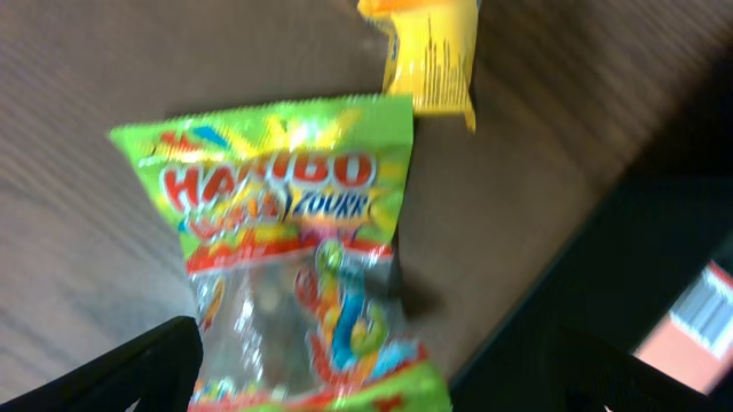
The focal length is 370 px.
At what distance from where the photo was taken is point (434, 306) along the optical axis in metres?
0.218

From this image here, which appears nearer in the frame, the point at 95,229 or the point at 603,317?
the point at 603,317

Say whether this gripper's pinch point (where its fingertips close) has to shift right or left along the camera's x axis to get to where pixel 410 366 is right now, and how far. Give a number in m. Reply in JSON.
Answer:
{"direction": "right", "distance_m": 0.021}

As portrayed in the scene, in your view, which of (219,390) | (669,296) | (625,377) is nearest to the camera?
(625,377)

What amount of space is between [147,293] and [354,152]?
14.4 cm

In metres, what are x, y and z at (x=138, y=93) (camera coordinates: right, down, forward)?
(-0.126, -0.062, 0.201)

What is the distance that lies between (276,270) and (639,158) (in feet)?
0.706

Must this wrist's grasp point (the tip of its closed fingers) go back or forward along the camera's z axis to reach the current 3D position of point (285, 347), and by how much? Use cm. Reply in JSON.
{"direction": "forward", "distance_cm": 8.1}

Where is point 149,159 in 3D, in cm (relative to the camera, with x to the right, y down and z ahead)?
(-11.0, -2.3, 18.4)

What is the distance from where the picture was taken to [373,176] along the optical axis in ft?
0.612

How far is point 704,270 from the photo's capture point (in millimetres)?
144

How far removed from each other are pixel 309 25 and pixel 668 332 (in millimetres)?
235

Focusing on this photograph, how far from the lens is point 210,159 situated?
0.183 metres

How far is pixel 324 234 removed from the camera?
19.4 cm

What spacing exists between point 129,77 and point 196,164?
69 mm

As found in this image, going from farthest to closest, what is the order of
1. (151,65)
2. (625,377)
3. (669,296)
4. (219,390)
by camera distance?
(151,65)
(219,390)
(669,296)
(625,377)

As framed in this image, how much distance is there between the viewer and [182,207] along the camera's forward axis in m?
0.184

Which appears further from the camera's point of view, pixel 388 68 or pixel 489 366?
pixel 489 366

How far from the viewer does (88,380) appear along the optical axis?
6.2cm

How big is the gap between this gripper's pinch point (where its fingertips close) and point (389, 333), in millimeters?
94

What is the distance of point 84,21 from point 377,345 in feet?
0.752

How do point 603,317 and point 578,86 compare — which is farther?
point 578,86

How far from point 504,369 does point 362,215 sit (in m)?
0.113

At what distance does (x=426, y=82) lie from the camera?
0.574 feet

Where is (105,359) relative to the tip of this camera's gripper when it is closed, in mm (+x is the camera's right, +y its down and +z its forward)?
(-49, -5, -26)

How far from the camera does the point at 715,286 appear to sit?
6.76 inches

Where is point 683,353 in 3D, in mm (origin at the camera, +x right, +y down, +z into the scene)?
(146, 68, 172)
